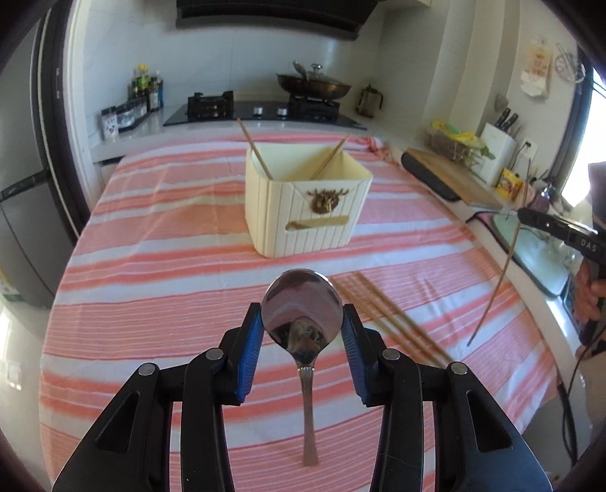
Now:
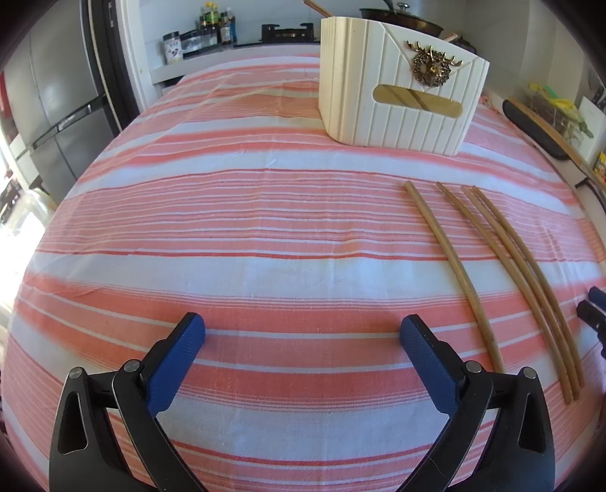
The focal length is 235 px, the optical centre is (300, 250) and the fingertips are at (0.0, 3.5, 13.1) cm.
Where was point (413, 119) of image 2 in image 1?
[313, 234]
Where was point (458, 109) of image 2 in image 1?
[345, 220]
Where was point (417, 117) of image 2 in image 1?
[316, 232]
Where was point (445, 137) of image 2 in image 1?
[337, 237]
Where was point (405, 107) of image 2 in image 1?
[307, 229]
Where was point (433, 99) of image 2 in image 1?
[327, 219]
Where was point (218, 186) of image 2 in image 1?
[196, 305]
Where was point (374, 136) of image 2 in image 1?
[287, 250]
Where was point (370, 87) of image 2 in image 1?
[283, 225]
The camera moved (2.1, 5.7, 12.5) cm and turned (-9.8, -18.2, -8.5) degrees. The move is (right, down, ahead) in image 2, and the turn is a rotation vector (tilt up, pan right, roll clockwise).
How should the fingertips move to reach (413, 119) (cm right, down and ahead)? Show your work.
Same point in image 1: (313, 234)
Lens distortion: too large to triangulate
Depth ≈ 17.6 cm
Right of the camera ≈ 10.5 cm
Down from the camera ≈ -12.3 cm
From the fingertips = (right, down, depth) − fingertips = (10.5, -12.3, 17.6) − (0.0, 3.5, 13.1) = (10.5, -15.8, 4.5) cm
Would closing now pinch that exact spot? no
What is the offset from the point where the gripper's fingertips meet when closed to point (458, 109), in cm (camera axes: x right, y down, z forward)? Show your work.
Same point in image 1: (345, 220)
Lens distortion: too large to triangulate
Depth ≈ 15.8 cm
Right of the camera ≈ 15.3 cm
Down from the camera ≈ -13.7 cm
From the fingertips = (right, down, depth) − fingertips = (15.3, -13.7, 15.8) − (0.0, 3.5, 13.1) = (15.3, -17.2, 2.7) cm
Would closing now pinch that exact spot? no
